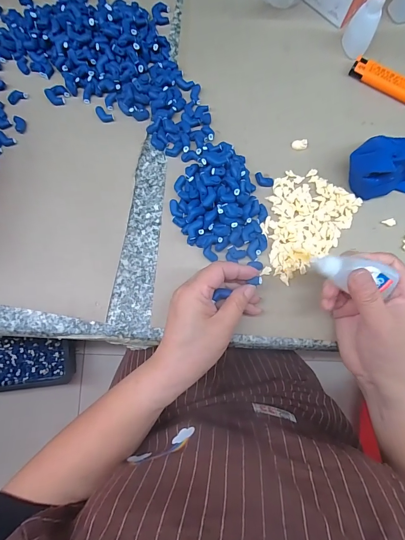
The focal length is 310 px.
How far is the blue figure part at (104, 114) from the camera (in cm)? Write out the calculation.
Endpoints: (95, 107), (113, 121)
Physical size ≈ 2.6 cm
Size in the image = √((113 - 95)² + (121 - 107)²) = 23 px
Depth = focal length × physical size / size in the image = 310 × 2.6 / 23 = 35.0 cm
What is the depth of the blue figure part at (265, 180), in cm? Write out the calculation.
Endpoints: (254, 175), (273, 185)
Physical size ≈ 2.3 cm
Size in the image = √((273 - 254)² + (185 - 175)²) = 21 px
Depth = focal length × physical size / size in the image = 310 × 2.3 / 21 = 34.0 cm
